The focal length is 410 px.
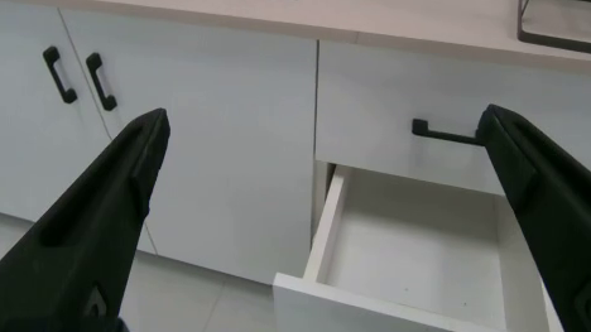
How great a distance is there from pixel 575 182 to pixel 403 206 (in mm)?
715

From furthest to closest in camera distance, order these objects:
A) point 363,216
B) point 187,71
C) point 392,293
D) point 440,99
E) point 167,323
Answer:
point 167,323, point 363,216, point 392,293, point 187,71, point 440,99

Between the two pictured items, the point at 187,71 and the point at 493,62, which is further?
the point at 187,71

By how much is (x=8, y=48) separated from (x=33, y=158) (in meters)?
0.27

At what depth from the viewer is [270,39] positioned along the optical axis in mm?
522

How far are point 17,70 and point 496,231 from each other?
0.88 m

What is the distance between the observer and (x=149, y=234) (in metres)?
0.93

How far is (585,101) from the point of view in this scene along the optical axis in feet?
1.56

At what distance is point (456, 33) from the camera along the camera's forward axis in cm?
46.8

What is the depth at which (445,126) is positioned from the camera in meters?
0.55

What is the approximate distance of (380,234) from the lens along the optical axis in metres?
0.75

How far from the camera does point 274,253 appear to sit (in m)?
0.85

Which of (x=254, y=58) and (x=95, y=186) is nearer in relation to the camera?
(x=95, y=186)

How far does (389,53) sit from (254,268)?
1.898 ft

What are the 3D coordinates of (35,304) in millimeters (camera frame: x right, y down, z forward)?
(-42, 22, 67)

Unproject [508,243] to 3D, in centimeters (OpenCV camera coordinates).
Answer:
(35.7, 12.9, 69.8)

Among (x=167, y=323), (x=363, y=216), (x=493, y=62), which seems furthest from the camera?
(x=167, y=323)

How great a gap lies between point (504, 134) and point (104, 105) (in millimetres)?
656

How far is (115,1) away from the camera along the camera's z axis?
53.0 centimetres

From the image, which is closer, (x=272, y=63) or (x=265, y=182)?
(x=272, y=63)

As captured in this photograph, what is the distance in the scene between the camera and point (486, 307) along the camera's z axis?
0.67 m

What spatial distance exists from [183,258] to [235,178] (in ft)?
1.09

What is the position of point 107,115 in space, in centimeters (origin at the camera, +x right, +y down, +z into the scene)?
(-31.9, -8.6, 70.2)
